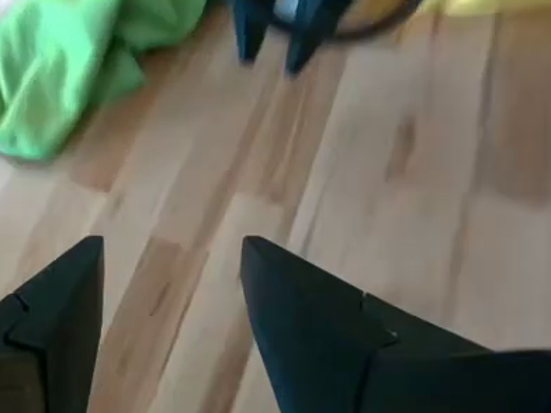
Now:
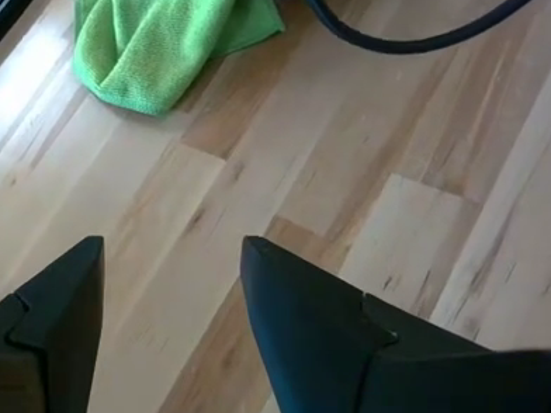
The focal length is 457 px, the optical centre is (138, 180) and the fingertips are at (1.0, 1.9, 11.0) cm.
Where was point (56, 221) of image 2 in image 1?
out of view
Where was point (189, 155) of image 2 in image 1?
[75, 192]
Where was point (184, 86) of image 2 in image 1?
[66, 133]
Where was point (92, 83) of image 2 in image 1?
out of view
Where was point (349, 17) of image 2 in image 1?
[194, 71]
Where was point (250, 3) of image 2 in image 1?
[117, 60]
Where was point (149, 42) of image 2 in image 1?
[32, 97]
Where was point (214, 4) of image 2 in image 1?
[86, 62]
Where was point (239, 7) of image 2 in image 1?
[108, 64]
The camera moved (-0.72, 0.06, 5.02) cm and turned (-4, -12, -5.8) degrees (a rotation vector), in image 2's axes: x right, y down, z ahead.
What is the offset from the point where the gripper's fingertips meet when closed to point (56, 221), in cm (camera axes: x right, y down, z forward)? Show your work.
Match in image 1: out of view, so can't triangulate
Depth ≈ 32.1 cm
Right of the camera = (x - centre x) × depth / focal length = (56 - 138) × 32.1 / 457 = -5.8 cm
Down from the camera = (y - centre y) × depth / focal length = (221 - 180) × 32.1 / 457 = 2.9 cm
Offset = (right, down, depth) - fingertips = (-5.8, 2.9, 32.1) - (1.0, 1.9, 11.0) = (-6.8, 1.0, 21.1) cm
Between the fingers? no
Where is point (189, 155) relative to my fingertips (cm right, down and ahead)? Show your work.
Match in image 1: (75, 192)
Lens distortion: small
Corrected for the turn = (75, 192) rotated by (4, 12, 5.8) degrees = (172, 158)
Parallax in x = 172 - 189 = -17 px
Pixels from centre = 172 - 138 = 34 px
Depth = (focal length × move right - pixels from centre × move ahead) / parallax = (457 × (-0.72) - 34 × 5.02) / (-17) = (-329.04 - 170.68) / (-17) = -499.72 / (-17) = 29.4 cm
Right of the camera = (x - centre x) × depth / focal length = (189 - 138) × 29.4 / 457 = 3.3 cm
Down from the camera = (y - centre y) × depth / focal length = (155 - 180) × 29.4 / 457 = -1.6 cm
Offset = (right, down, depth) - fingertips = (3.3, -1.6, 29.4) - (1.0, 1.9, 11.0) = (2.3, -3.5, 18.4) cm
Between the fingers? no
